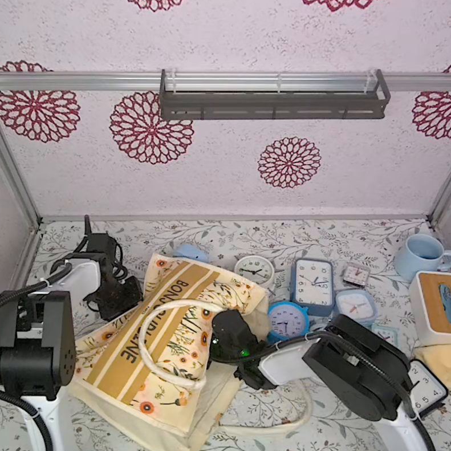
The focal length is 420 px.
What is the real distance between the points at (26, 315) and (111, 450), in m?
0.387
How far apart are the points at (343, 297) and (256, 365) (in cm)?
36.9
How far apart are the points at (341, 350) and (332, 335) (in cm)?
2.6
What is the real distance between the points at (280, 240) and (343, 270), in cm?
19.0
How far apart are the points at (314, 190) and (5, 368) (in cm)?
93.6
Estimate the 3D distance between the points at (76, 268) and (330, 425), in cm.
58.8
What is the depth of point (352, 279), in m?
1.073
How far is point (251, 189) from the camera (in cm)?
121.6
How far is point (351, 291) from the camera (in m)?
1.046
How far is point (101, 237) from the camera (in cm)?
86.4
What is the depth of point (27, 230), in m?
1.266
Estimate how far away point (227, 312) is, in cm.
82.3
